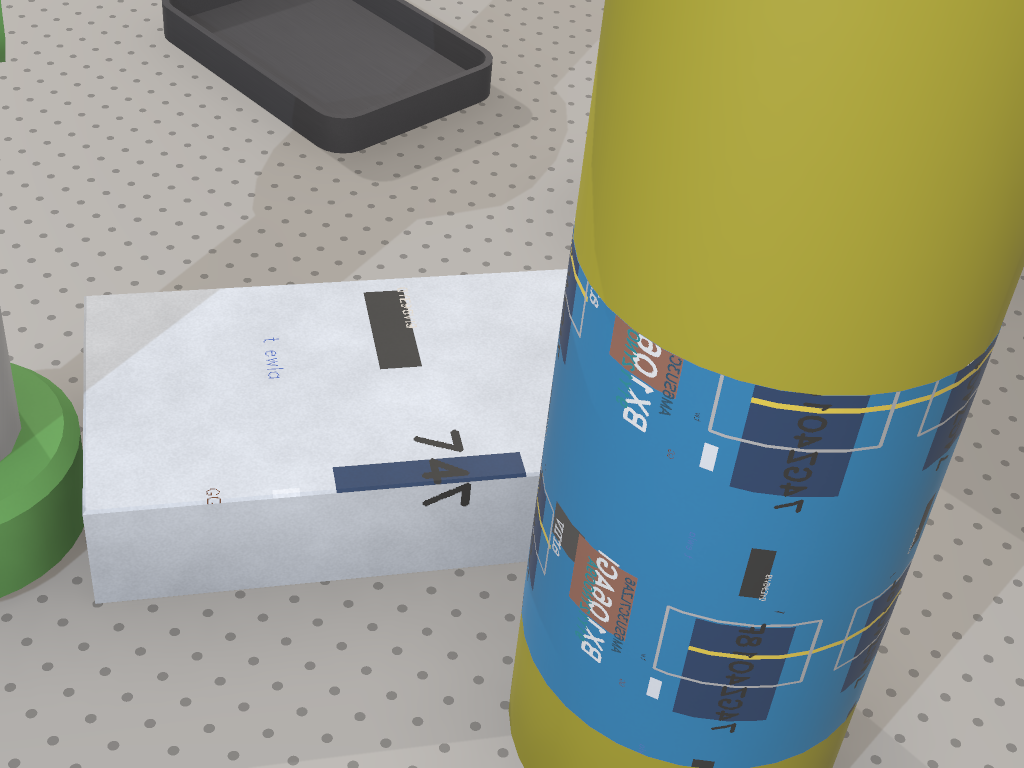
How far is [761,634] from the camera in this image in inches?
12.39

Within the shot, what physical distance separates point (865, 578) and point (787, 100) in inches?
4.65

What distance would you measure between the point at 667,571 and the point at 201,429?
6.54 inches

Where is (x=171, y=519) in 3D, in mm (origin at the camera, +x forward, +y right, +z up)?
(402, -91, -36)

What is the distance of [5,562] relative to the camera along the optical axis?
40.5cm

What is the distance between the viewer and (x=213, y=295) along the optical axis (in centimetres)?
46.8

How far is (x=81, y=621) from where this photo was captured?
41.3 cm

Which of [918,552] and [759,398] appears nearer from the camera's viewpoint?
[759,398]

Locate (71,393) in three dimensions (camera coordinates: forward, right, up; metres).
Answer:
(0.482, -0.142, -0.003)

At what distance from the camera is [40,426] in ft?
1.376

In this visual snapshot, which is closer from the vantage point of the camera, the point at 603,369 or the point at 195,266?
the point at 603,369

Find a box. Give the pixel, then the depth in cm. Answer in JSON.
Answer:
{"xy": [314, 430], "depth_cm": 42.5}

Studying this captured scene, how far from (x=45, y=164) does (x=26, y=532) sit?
0.221 meters

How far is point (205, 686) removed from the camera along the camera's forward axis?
40.0 centimetres

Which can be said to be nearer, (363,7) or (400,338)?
(400,338)

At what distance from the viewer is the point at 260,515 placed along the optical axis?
1.337 ft

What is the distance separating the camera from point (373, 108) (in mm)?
601

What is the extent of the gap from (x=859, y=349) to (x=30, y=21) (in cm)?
50.8
